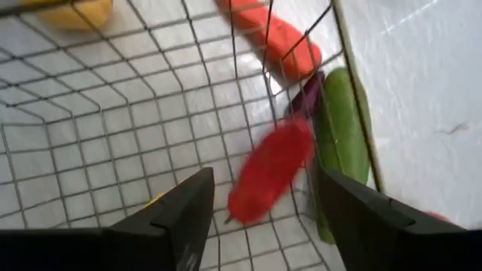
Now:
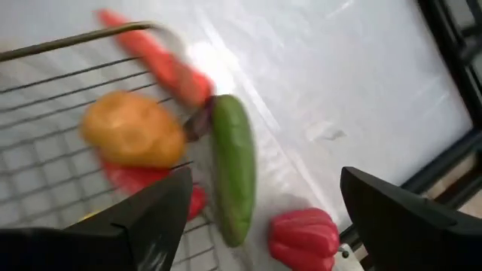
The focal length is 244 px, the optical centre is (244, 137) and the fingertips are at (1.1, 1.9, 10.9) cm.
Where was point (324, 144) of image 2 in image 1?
[441, 137]
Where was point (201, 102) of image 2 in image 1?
[310, 74]
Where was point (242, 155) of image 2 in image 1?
[353, 138]
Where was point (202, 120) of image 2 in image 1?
[311, 93]
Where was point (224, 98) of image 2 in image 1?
[340, 69]
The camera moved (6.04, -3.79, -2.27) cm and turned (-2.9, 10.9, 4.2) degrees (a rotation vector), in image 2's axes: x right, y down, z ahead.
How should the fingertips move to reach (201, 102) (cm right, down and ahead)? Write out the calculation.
Match in image 1: (310, 74)
Lens distortion: small
Without the rotation = (310, 74) rotated by (2.9, -10.9, -4.2) degrees = (258, 60)
Shift in x = 258 - 201 = 57 px
Pixels from centre = 258 - 244 = 14 px
Depth = (focal length × move right - pixels from centre × move ahead) / shift = (244 × 6.04 - 14 × (-2.27)) / 57 = (1473.76 - (-31.78)) / 57 = 1505.54 / 57 = 26.4 cm
Right of the camera = (x - centre x) × depth / focal length = (201 - 244) × 26.4 / 244 = -4.7 cm
Down from the camera = (y - centre y) × depth / focal length = (102 - 137) × 26.4 / 244 = -3.8 cm
From the fingertips = (right, down, depth) - fingertips = (-4.7, -3.8, 26.4) - (1.1, 1.9, 10.9) = (-5.8, -5.7, 15.5) cm
Is that point where the fingertips would close? no
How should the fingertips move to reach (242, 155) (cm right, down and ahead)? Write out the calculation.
Match in image 1: (353, 138)
Lens distortion: small
Without the rotation = (353, 138) rotated by (2.9, -10.9, -4.2) degrees = (301, 120)
Shift in x = 301 - 242 = 59 px
Pixels from centre = 301 - 244 = 57 px
Depth = (focal length × move right - pixels from centre × move ahead) / shift = (244 × 6.04 - 57 × (-2.27)) / 59 = (1473.76 - (-129.39)) / 59 = 1603.15 / 59 = 27.2 cm
Right of the camera = (x - centre x) × depth / focal length = (242 - 244) × 27.2 / 244 = -0.2 cm
Down from the camera = (y - centre y) × depth / focal length = (155 - 137) × 27.2 / 244 = 2.0 cm
From the fingertips = (right, down, depth) - fingertips = (-0.2, 2.0, 27.2) - (1.1, 1.9, 10.9) = (-1.3, 0.1, 16.3) cm
Is that point where the fingertips would close? no
